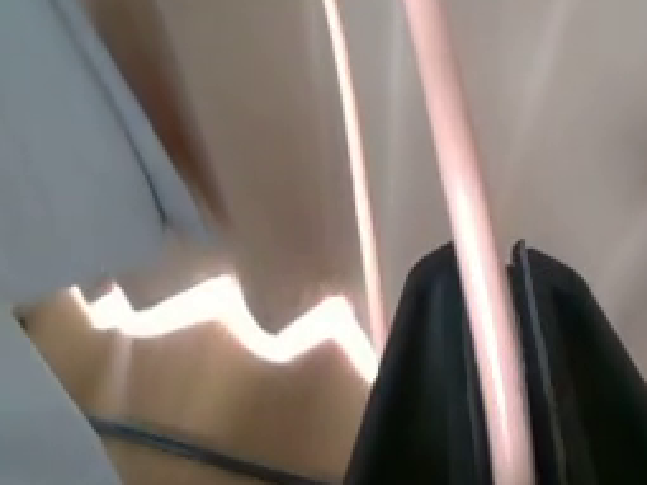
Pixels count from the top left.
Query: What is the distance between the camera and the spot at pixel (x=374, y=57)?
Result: 25.2 in
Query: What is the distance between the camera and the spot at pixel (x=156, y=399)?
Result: 42.8 in
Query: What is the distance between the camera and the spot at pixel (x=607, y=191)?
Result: 28.5 in
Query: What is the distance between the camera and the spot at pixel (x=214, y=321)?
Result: 44.2 in
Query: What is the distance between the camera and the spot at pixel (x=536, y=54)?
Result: 23.6 in
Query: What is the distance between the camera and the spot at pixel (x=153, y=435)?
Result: 41.9 in
